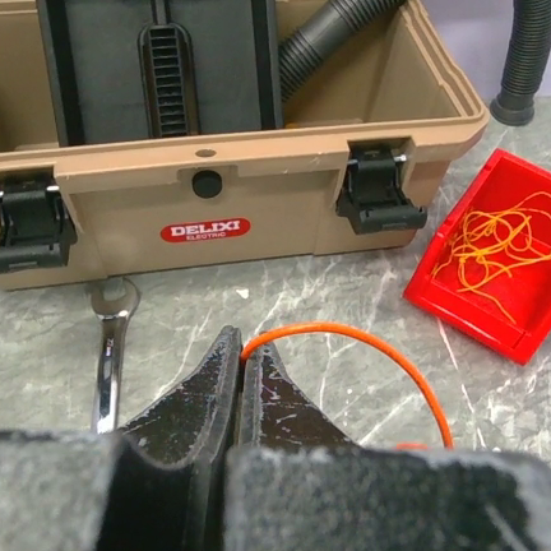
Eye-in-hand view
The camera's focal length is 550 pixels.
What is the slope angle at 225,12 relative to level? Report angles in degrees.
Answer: 53
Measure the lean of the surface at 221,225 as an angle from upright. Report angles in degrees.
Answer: 5
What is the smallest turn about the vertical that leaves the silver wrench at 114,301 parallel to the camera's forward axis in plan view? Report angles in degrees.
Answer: 14
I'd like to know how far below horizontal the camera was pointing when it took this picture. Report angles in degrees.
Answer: 55
